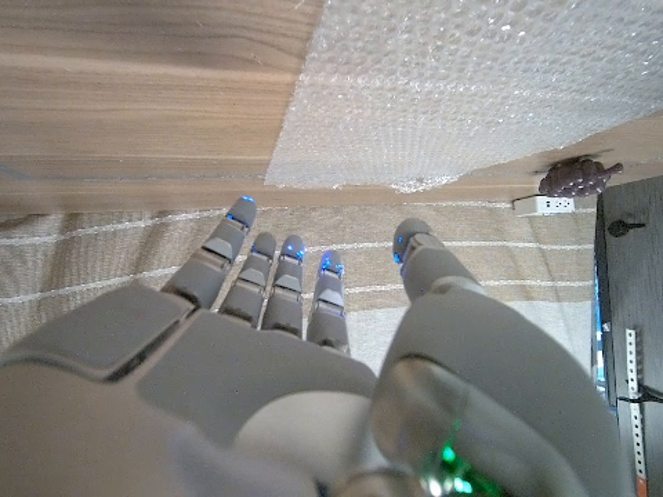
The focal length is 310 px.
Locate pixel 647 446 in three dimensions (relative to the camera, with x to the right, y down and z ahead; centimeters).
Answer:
(168.6, 98.8, 174.4)

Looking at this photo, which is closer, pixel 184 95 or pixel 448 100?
pixel 184 95

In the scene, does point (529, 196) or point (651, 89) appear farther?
point (529, 196)

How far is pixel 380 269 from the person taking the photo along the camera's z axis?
83.8cm

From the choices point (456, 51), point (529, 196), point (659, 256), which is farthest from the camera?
point (659, 256)

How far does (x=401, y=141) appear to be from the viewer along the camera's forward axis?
1.284ft

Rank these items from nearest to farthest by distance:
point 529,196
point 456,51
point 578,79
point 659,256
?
point 456,51
point 578,79
point 529,196
point 659,256

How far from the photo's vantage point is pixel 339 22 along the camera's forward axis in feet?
0.63

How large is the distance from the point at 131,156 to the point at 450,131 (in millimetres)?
381

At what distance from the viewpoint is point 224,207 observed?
2.296ft

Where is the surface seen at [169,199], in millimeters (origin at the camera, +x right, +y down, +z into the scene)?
(-317, -88, 578)

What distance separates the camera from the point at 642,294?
5.808 ft

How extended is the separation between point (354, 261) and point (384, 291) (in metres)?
0.12

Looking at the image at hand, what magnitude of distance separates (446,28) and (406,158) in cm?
25.4

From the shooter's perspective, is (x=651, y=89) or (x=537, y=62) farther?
(x=651, y=89)

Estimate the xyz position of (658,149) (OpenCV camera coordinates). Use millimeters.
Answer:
(526, -147, 543)

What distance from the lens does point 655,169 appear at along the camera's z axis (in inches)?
27.13

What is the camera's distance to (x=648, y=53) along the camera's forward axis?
0.26 meters

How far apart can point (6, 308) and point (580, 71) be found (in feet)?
3.11

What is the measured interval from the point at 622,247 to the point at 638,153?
1.72m

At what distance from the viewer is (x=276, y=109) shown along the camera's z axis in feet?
0.94

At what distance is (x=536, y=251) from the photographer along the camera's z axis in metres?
1.00

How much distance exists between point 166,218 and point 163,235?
3.5 cm
